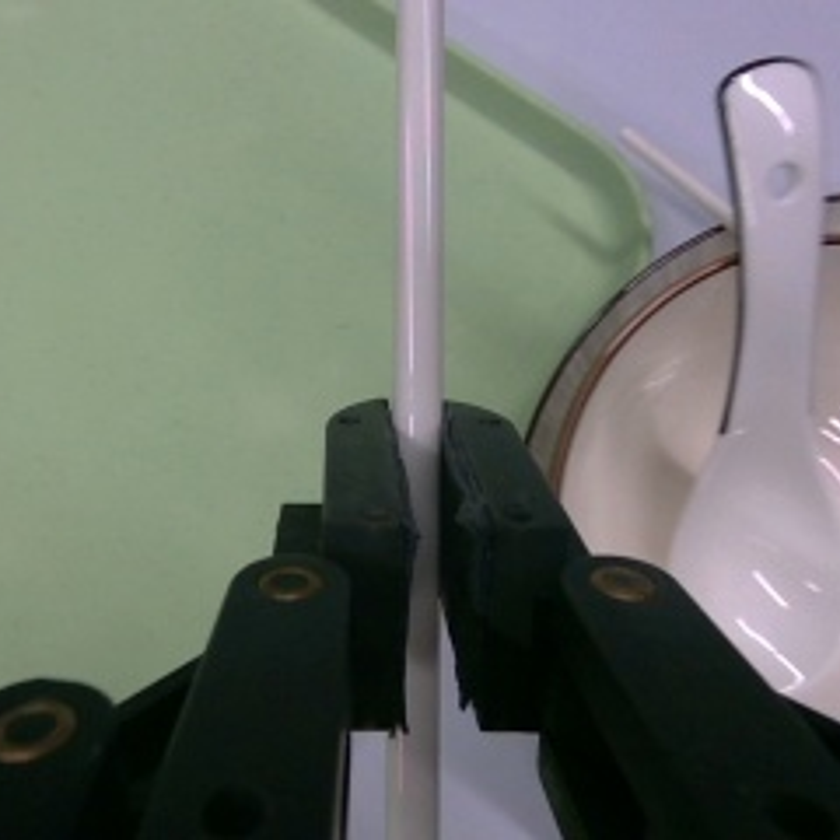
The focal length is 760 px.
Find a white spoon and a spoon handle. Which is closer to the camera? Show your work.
White spoon: at (761, 558), depth ≈ 17.1 cm
Spoon handle: at (768, 92), depth ≈ 13.0 cm
Comparison: 13.0 < 17.1
Answer: spoon handle
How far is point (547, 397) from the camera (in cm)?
18.3
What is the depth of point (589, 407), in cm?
14.2
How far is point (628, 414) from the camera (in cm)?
15.5
